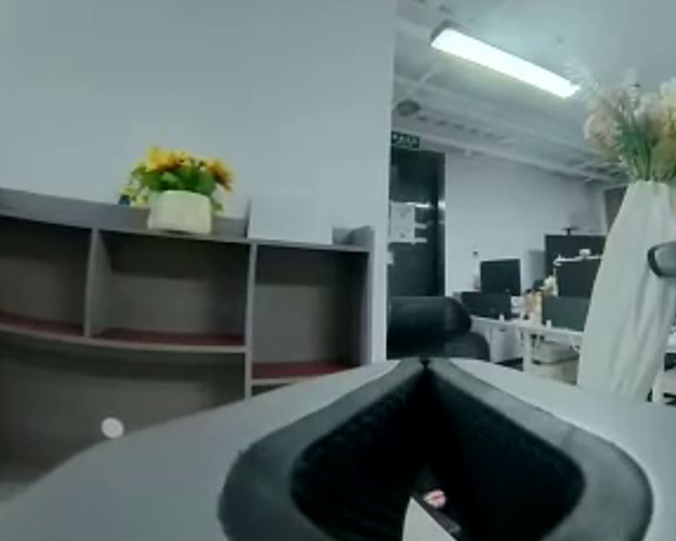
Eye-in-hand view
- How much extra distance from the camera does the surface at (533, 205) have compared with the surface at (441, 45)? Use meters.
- 2.63 metres
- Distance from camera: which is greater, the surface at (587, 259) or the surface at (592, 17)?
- the surface at (587, 259)
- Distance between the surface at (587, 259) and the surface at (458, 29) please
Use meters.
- 1.88 metres
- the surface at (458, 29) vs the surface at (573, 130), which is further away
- the surface at (573, 130)
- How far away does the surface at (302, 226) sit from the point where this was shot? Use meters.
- 0.85 metres
